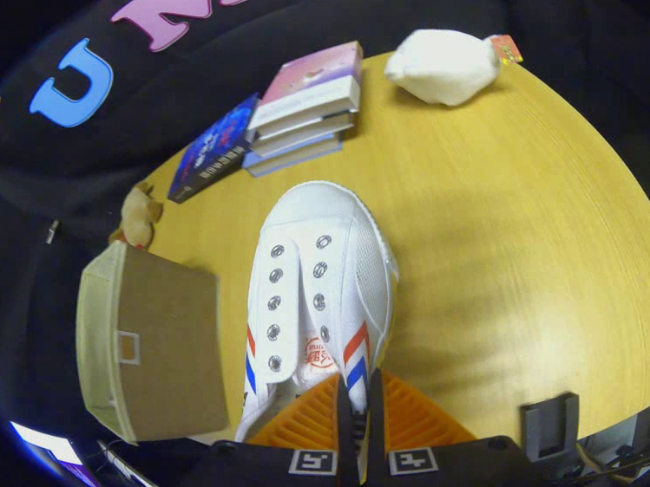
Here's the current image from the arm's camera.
Depth reading at the point at (x=535, y=262)?
0.21 meters.
Depth reading at the small brown toy @ (x=138, y=217)?
0.62 meters.
Depth reading at the storage box @ (x=148, y=338)?
0.27 meters.
